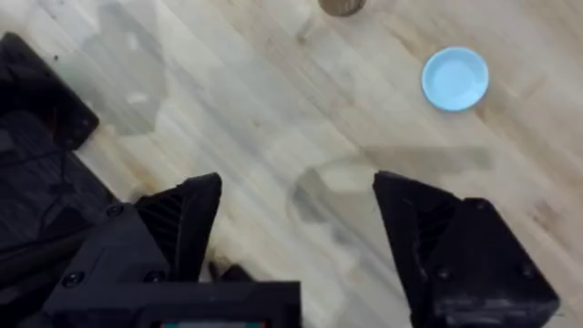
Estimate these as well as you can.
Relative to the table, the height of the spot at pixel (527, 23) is 0.0 centimetres.
